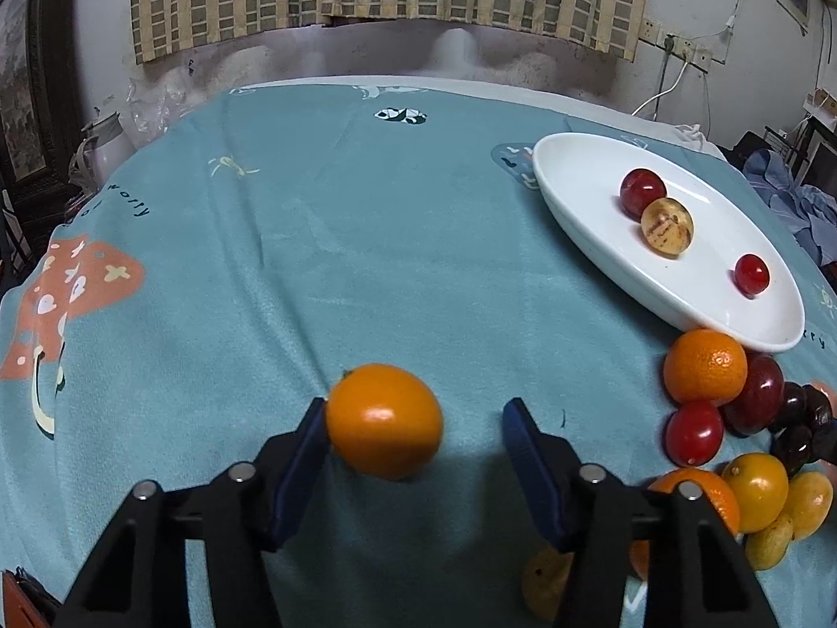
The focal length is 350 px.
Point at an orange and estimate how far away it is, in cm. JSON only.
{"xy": [382, 413], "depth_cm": 9.9}
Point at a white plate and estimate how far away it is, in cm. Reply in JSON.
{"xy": [690, 291], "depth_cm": 18.2}
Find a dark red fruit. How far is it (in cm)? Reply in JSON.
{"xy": [642, 187], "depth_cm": 21.1}
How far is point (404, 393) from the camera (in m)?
0.104
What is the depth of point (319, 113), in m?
0.333
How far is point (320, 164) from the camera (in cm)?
25.1
